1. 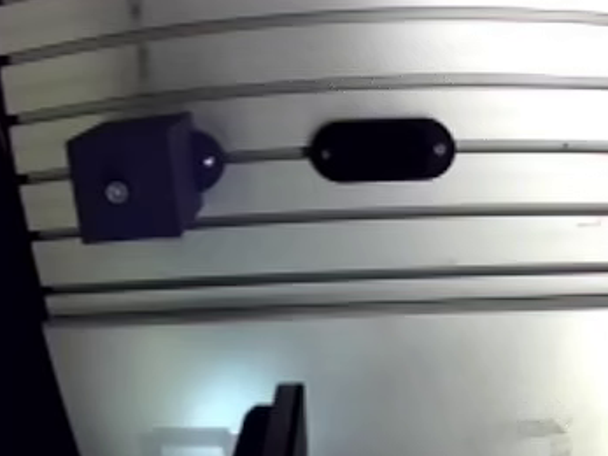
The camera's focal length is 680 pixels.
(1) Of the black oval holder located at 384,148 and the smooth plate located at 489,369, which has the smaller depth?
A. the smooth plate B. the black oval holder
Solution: B
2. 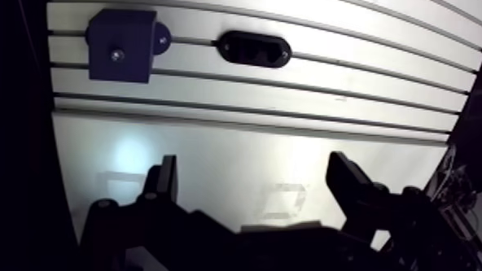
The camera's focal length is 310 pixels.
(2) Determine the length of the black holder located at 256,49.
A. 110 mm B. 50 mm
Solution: A
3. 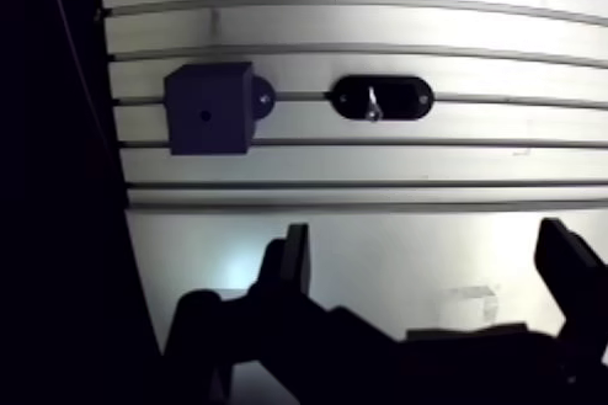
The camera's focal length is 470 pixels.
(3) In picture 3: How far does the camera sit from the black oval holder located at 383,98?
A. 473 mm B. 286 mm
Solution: A
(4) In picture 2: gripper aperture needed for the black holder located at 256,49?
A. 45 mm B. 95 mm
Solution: A
